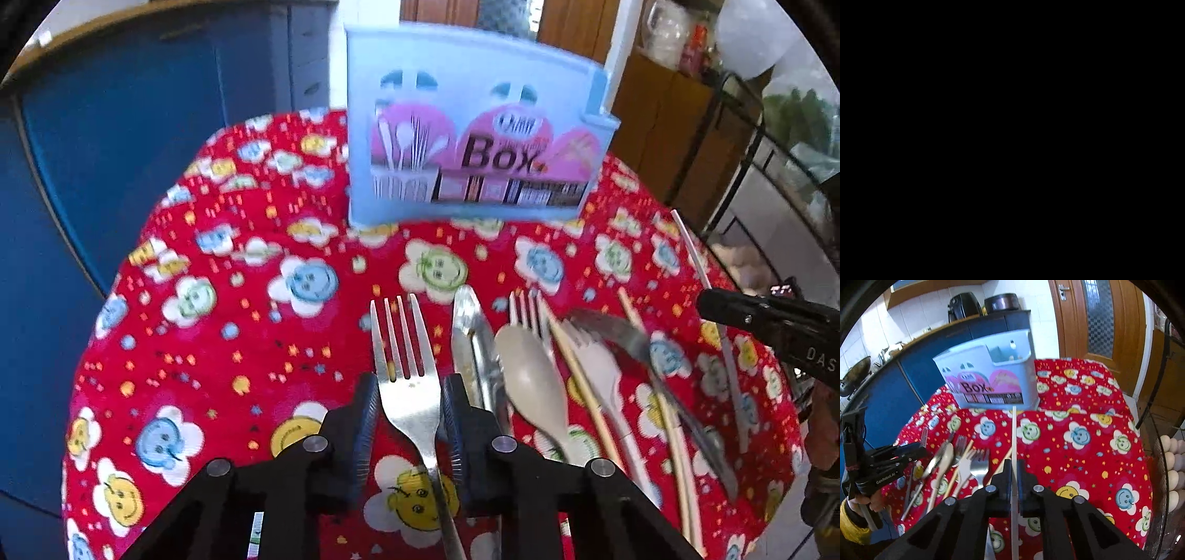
Query: Estimate the real-world distance between the pale blue utensil box located at [991, 376] and pixel [1119, 434]. Give it in cm. A rough figure will do. Say it as you would aloud.
Result: Twenty-two centimetres
Query: Which is at a greater distance from the camera, the pale blue utensil box located at [991, 376] or pixel [1052, 343]?
Result: Pixel [1052, 343]
Query: Distance of pixel [988, 360] from the lens? Give it in cm. A rough figure will do. Say it as you would aloud.
Result: Seventeen centimetres
Query: What's the depth to pixel [1119, 434]? Give it in cm. A rough figure will do. Say it as you would aloud.
Result: Fifteen centimetres
Query: Of the two, pixel [1025, 499] and pixel [968, 460], which one is farther back?
Result: Pixel [968, 460]
Query: is the camera less than 10 centimetres away from pixel [1030, 441]
Answer yes or no.
Result: No
Query: Between pixel [1025, 499] and pixel [983, 448], how far is it? Give it in cm. A rough figure will do. Say it as you would aloud.
Result: Fifteen centimetres
